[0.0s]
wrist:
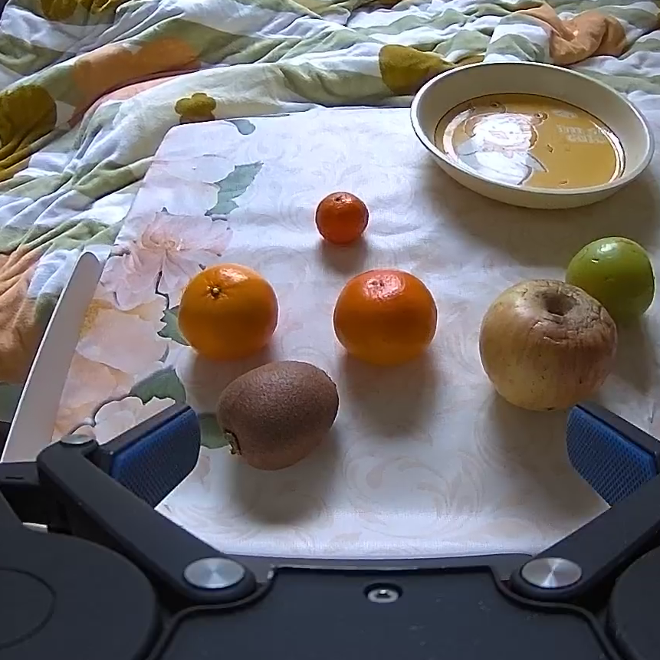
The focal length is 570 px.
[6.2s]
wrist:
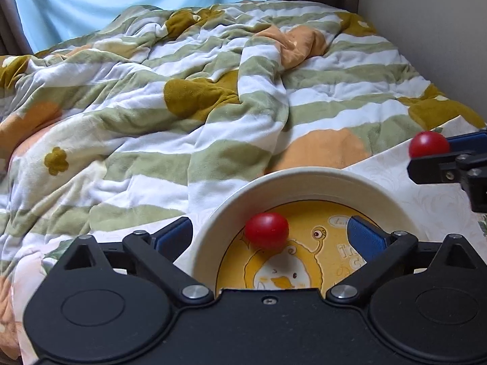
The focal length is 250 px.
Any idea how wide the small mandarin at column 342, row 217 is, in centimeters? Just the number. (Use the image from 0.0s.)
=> 3.7
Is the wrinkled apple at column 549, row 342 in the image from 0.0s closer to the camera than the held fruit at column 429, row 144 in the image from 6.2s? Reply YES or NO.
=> NO
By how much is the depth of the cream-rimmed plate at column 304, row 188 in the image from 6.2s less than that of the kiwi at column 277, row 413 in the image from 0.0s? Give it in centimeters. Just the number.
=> 5.2
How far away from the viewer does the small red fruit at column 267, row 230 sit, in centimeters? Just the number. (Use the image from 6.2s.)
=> 18.6
